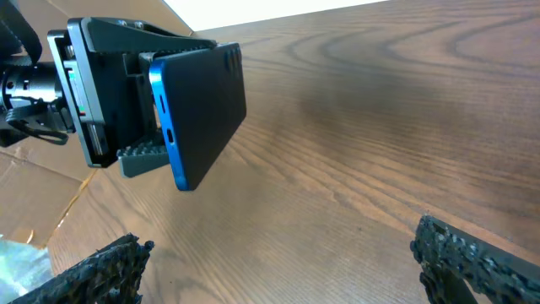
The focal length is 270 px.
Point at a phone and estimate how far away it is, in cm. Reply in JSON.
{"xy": [196, 76], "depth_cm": 16.2}
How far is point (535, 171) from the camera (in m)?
0.239
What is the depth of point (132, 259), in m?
0.090
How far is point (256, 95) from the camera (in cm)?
53.2
